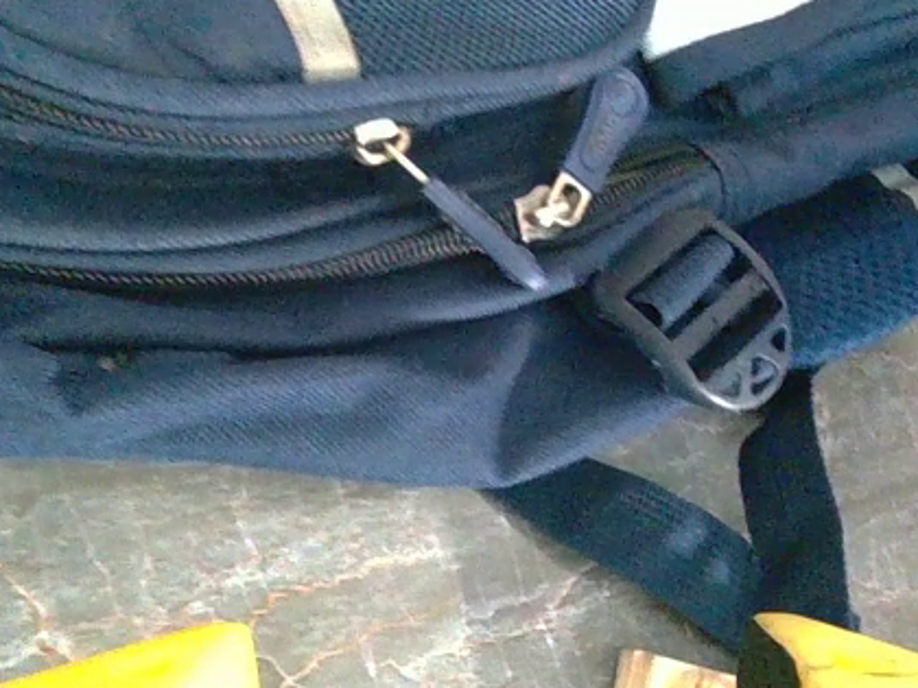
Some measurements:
Where would you grab the dark plastic buckle, its right or left side, to pull it in toward the middle of the image?
Answer:
left
Should a planner that only sees the left half of the picture be able to grasp the dark plastic buckle?
Answer:
no
